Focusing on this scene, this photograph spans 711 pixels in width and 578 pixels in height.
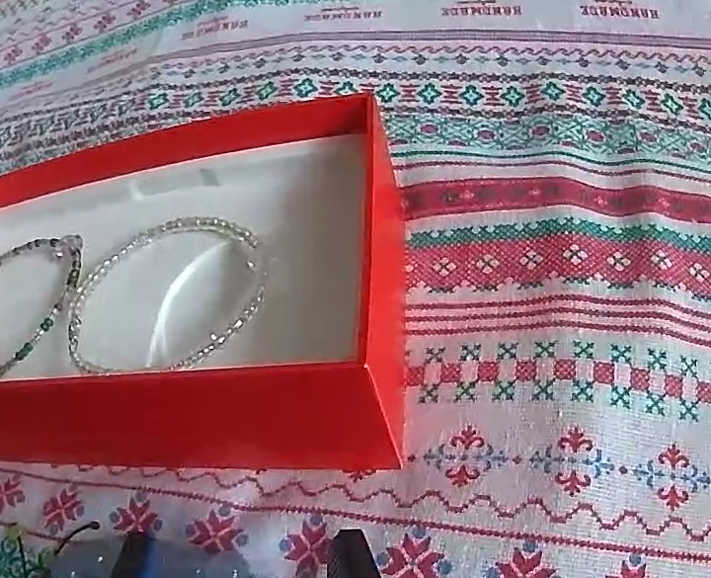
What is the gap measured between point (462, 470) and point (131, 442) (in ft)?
0.30

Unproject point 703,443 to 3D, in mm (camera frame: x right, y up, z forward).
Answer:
(97, -37, 144)

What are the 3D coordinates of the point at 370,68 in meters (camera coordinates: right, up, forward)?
(0.010, 0.102, 0.270)

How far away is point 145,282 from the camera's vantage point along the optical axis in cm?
17.7

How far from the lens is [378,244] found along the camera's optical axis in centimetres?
14.8

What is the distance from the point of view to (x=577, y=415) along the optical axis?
153 millimetres

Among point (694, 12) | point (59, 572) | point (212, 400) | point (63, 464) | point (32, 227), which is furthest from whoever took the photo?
point (694, 12)

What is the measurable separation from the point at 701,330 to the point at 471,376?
74mm

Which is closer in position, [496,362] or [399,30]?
[496,362]

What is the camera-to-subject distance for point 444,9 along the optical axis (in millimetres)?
288

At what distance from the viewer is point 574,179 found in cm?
20.3

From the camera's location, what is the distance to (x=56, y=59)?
36.1cm

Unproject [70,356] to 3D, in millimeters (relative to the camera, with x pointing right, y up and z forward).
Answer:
(-83, -18, 163)

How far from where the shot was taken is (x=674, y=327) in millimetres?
162

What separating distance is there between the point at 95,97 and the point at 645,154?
0.27 metres

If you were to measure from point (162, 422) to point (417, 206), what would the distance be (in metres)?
0.12

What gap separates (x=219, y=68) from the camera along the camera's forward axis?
289 mm

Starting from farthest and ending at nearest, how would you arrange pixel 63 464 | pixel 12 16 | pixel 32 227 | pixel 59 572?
1. pixel 12 16
2. pixel 32 227
3. pixel 63 464
4. pixel 59 572

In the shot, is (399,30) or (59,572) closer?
(59,572)

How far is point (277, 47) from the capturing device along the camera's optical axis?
0.29 metres

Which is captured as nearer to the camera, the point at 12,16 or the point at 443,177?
the point at 443,177

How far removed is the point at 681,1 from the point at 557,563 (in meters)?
0.28

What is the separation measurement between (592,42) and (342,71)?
4.75 inches
